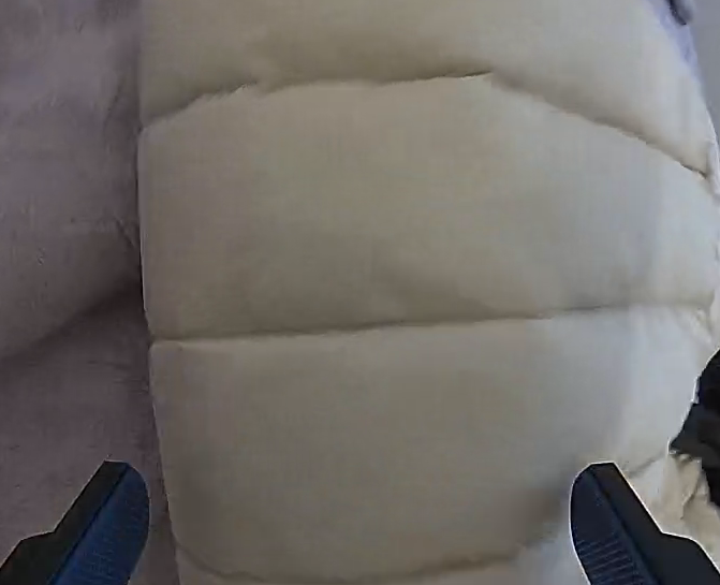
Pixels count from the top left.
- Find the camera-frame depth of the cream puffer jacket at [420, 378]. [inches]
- 4.6 inches
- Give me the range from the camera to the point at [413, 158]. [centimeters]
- 11.5 centimeters
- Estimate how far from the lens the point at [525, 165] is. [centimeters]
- 12.2 centimeters
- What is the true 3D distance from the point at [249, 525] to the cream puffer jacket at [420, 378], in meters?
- 0.042 meters
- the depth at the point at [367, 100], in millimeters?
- 116 millimeters
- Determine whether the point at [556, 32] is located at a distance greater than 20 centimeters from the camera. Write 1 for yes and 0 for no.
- 0
